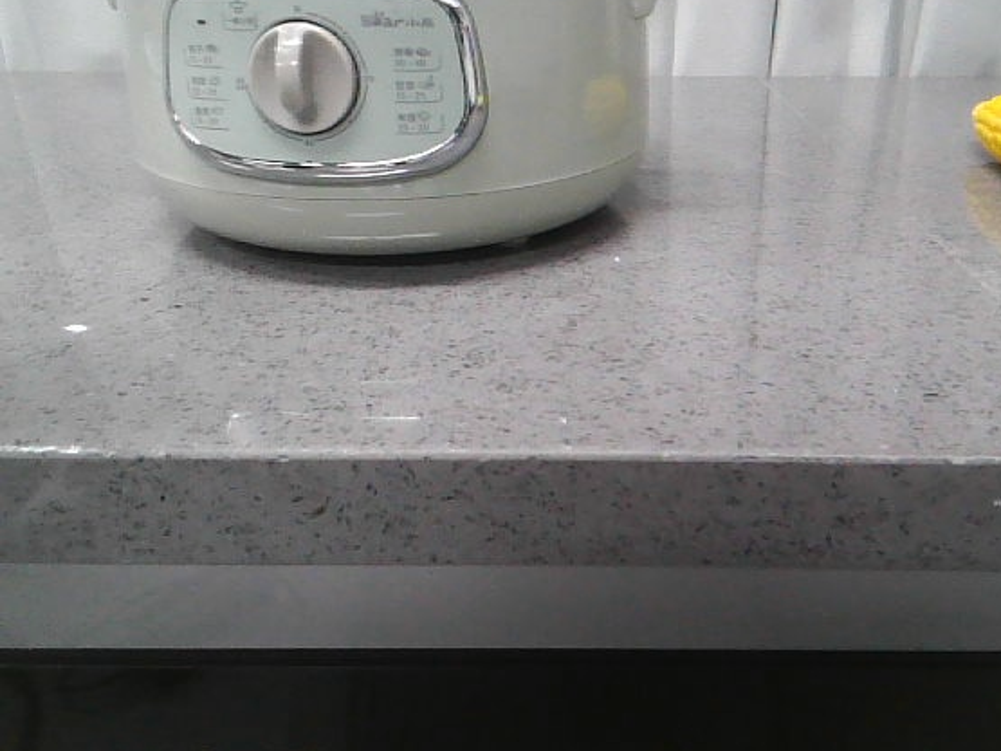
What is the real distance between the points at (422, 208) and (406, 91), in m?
0.05
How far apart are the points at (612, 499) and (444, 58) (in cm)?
17.2
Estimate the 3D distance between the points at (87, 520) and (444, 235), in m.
0.16
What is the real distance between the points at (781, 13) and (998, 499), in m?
0.65
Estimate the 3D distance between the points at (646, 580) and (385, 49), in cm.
20.6
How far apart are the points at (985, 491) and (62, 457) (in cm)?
26.4
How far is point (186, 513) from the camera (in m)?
0.26
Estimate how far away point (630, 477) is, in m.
0.25
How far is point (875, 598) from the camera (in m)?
0.29
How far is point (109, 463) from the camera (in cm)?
25.3
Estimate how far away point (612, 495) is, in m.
0.26
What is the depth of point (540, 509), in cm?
25.9
